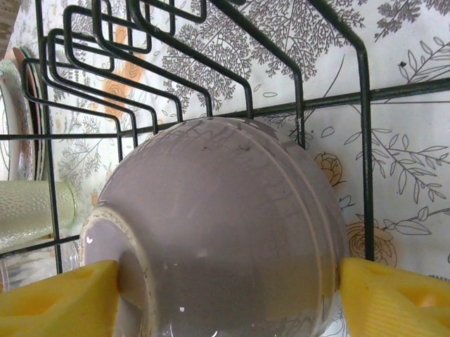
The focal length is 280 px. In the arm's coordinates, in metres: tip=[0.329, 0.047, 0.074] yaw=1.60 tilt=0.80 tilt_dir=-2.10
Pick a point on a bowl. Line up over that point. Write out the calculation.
Bowl: at (218, 217)
Going straight down, the gripper lands at: (230, 272)
Error right in the image ≈ 0.006 m, after correcting for the viewing angle (in raw pixels, the point is left of the landing spot)
Error up in the image ≈ 0.022 m
Image right, in the arm's axes = (cos(yaw), sin(yaw)) = (cos(1.60), sin(1.60)) = (-0.029, 1.000)
Image up, in the arm's axes = (-sin(yaw), cos(yaw)) = (-1.000, -0.029)
Move = error right × image right + error up × image up = 0.006 × (-0.029, 1.000) + 0.022 × (-1.000, -0.029) = (-0.022, 0.005) m
New position = tip + move = (0.329, 0.047) + (-0.022, 0.005) = (0.307, 0.052) m
Length of the move = √((-0.022)² + 0.005²) = 0.023 m
Lined up to begin with (within 0.02 m)? 0.023 ≥ 0.02, so no
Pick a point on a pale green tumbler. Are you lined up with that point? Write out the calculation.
Pale green tumbler: at (25, 210)
Going straight down, the gripper lands at: (230, 272)
Error right in the image ≈ -0.297 m
Error up in the image ≈ -0.014 m, after correcting for the viewing angle (in raw pixels, the point is above the landing spot)
Image right, in the arm's axes = (cos(yaw), sin(yaw)) = (cos(1.60), sin(1.60)) = (-0.029, 1.000)
Image up, in the arm's axes = (-sin(yaw), cos(yaw)) = (-1.000, -0.029)
Move = error right × image right + error up × image up = -0.297 × (-0.029, 1.000) + (-0.014) × (-1.000, -0.029) = (0.023, -0.297) m
New position = tip + move = (0.329, 0.047) + (0.023, -0.297) = (0.352, -0.250) m
Length of the move = √(0.023² + (-0.297)²) = 0.298 m
Lined up (within 0.02 m)? 0.298 ≥ 0.02, so no
